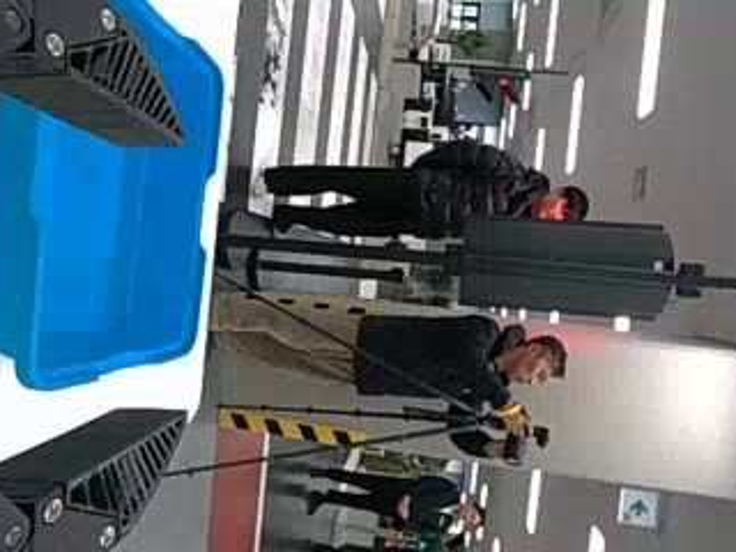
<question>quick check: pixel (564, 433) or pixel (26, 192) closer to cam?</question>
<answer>pixel (26, 192)</answer>
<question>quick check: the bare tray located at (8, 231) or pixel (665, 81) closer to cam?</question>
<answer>bare tray located at (8, 231)</answer>
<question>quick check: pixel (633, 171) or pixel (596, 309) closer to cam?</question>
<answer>pixel (596, 309)</answer>
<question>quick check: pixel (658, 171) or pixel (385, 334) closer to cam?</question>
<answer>pixel (385, 334)</answer>
